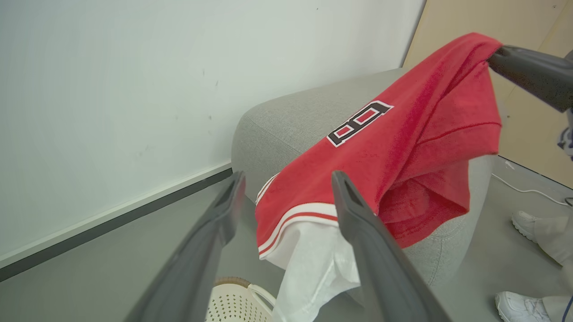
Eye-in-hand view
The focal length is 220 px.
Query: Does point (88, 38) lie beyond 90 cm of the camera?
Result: no
